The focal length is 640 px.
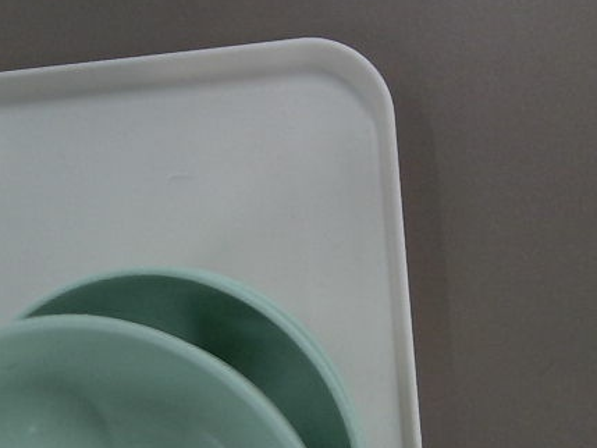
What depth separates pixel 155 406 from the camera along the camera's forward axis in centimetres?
20.0

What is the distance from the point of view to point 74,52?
282 millimetres

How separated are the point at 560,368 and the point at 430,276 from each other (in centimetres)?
6.1

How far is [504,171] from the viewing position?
260 mm

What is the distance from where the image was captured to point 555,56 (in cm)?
26.3

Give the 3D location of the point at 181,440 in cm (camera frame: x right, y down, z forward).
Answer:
(-3.7, 6.8, 20.0)

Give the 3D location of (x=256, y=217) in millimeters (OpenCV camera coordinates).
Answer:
(-17, -3, 266)

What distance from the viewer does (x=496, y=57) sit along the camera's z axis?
0.869 ft

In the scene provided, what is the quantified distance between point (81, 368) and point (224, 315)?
0.071 m

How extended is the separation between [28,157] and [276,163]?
0.356ft

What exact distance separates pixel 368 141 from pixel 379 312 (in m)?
0.070

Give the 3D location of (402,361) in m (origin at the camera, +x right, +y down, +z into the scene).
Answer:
(0.041, 0.054, 0.254)

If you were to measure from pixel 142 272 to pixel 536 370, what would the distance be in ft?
0.533

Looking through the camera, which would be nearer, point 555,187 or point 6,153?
point 555,187

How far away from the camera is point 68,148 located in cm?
27.7

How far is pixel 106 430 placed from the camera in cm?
19.8

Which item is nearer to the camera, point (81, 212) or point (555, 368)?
point (555, 368)

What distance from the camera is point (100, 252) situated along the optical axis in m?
0.272

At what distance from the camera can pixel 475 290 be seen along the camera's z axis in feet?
0.843

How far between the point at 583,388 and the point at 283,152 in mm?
151
